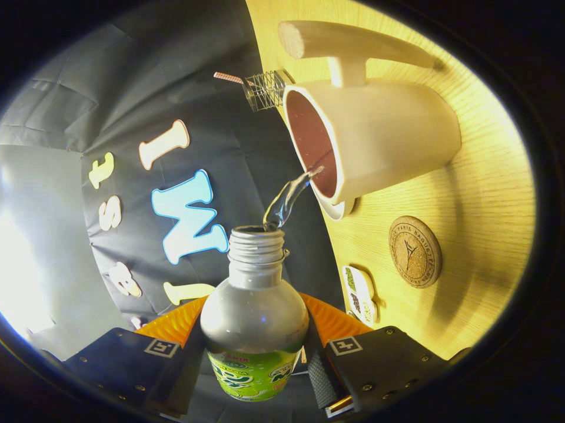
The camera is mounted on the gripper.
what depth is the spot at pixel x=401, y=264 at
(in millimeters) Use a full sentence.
The range from the camera to the spot at pixel x=401, y=264 is 216 mm.
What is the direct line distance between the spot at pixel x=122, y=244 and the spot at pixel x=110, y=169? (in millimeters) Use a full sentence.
As the crow flies, the spot at pixel x=122, y=244 to the spot at pixel x=110, y=169 is 517 mm.
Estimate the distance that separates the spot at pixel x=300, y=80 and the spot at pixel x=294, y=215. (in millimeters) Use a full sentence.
Between the spot at pixel x=300, y=80 and the spot at pixel x=294, y=215, the distance is 461 mm.
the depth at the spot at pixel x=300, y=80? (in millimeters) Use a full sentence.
The distance between the lens and the spot at pixel x=300, y=80 is 294 mm.
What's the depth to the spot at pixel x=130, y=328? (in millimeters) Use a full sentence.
From where the picture was taken, the spot at pixel x=130, y=328 is about 687 mm away.
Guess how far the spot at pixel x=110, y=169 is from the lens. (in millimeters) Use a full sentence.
The z-distance from the camera to the spot at pixel x=110, y=169 is 758 mm.
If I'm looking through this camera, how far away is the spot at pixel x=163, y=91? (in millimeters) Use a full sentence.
The camera's distance to the spot at pixel x=163, y=91 comes out to 641 mm.
